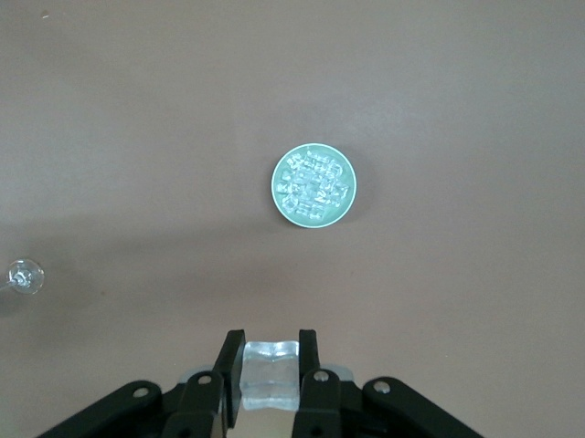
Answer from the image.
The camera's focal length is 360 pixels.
> If I'm looking through this camera, how far away is the spot at pixel (260, 54)?
The distance from the camera to the spot at pixel (260, 54) is 584 mm.
> Any idea how far the spot at pixel (503, 169) is from the spot at pixel (370, 39)?
The 3D distance between the spot at pixel (503, 169) and the spot at pixel (370, 39) comes to 314 mm.
> Tell me the distance from the viewpoint to the spot at pixel (562, 207).
Seen from the camera, the spot at pixel (562, 207) lies at a depth of 608 mm.
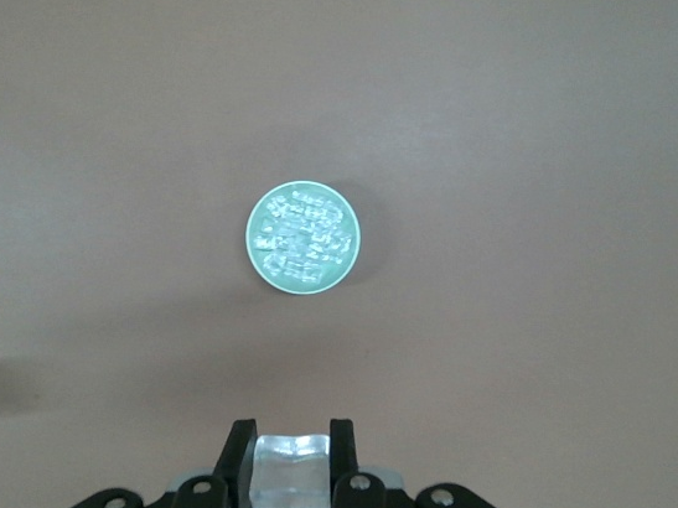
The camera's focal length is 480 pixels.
> If I'm looking through this camera, how far away is the spot at pixel (671, 138)?
The distance from the camera to the spot at pixel (671, 138) is 606 mm.
> Any idea how far the spot at pixel (148, 462) is from the spot at pixel (388, 398)?
The 3D distance between the spot at pixel (148, 462) and the spot at pixel (388, 398) comes to 351 mm.
> Tell me the distance from the viewpoint to the spot at pixel (433, 470).
Seen from the camera, the spot at pixel (433, 470) lies at a depth of 656 mm.
